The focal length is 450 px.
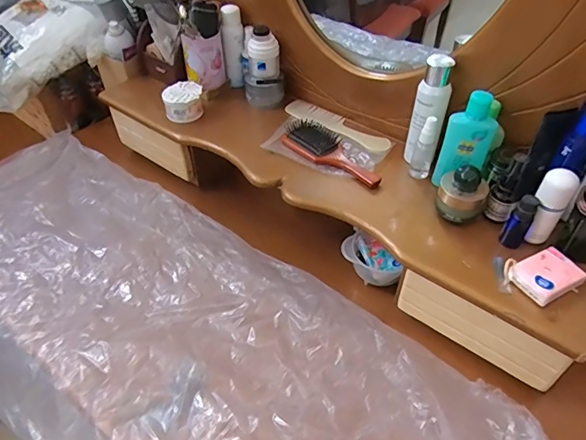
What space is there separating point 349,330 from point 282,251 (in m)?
0.250

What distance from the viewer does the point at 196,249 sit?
29.28 inches

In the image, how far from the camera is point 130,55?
2.919ft

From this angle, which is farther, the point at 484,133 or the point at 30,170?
the point at 30,170

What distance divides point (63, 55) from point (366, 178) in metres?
0.712

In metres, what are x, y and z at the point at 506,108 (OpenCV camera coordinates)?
(0.296, -0.154, 0.617)

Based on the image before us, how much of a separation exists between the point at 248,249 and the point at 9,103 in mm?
633

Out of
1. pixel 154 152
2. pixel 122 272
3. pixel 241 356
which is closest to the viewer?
pixel 241 356

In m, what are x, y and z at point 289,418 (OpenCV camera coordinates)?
(-0.004, 0.246, 0.550)

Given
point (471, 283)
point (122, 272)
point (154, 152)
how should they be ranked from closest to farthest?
1. point (471, 283)
2. point (122, 272)
3. point (154, 152)

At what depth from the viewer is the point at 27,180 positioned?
0.884 metres

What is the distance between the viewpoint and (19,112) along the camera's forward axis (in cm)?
114.0

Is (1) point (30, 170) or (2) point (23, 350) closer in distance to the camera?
(2) point (23, 350)

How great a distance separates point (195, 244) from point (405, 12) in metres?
2.264

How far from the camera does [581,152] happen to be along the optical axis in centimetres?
55.2

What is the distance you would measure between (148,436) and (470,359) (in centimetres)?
45.8

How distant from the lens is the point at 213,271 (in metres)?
0.717

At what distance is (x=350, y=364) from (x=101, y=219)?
496mm

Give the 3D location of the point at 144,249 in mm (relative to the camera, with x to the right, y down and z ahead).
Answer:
(-247, 48, 741)

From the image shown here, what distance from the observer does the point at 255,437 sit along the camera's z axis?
0.532 meters

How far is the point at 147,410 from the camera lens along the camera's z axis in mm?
571

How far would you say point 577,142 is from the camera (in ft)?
1.796

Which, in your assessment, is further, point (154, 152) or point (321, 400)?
point (154, 152)
